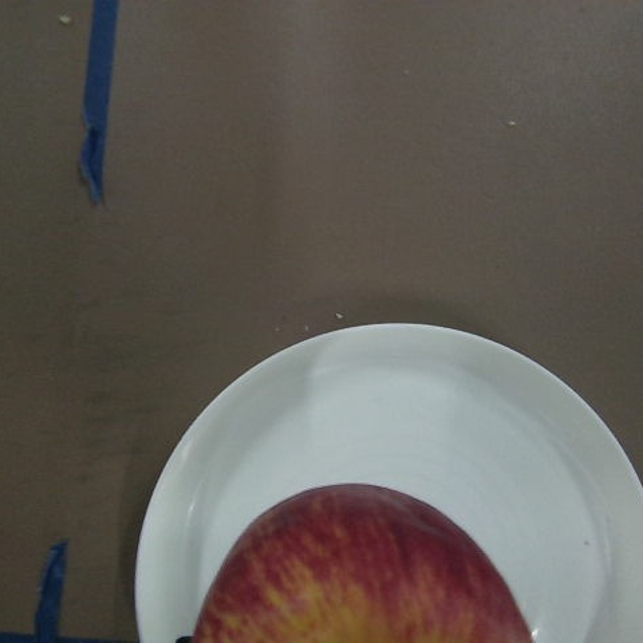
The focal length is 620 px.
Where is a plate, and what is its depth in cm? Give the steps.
Position in the image: (436, 414)
Edge pixels: (158, 483), (639, 483)
Size in the image = 639 - 158 = 481 px
True size ≈ 16.9 cm
Depth = focal length · true size / size in the image = 620 · 16.9 / 481 = 21.8 cm
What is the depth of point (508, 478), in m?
0.23
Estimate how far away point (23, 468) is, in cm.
23.4
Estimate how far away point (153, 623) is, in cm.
21.5
